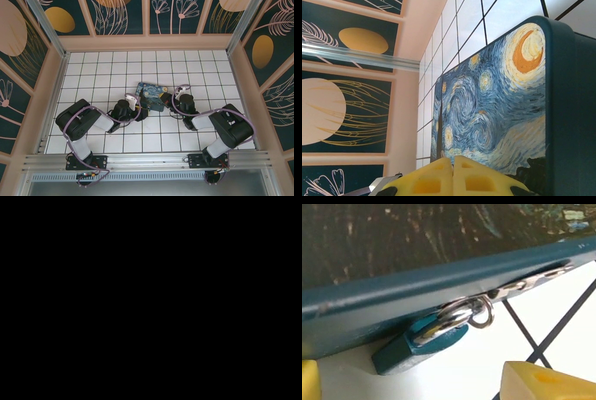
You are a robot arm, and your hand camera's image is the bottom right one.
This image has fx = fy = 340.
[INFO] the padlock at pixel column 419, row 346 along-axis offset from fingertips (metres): 0.009
